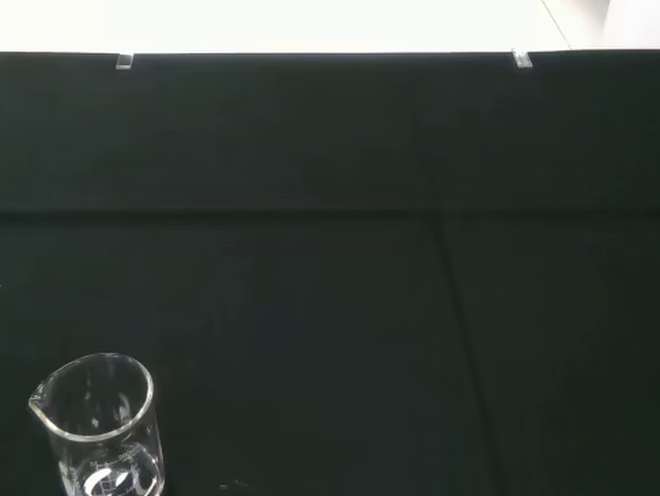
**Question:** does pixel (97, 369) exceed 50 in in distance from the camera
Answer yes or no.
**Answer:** No

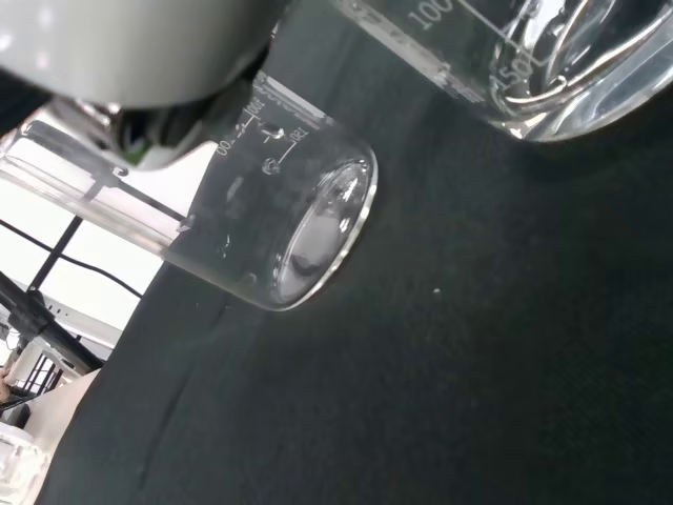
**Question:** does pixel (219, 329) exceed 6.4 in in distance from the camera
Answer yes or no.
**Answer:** Yes

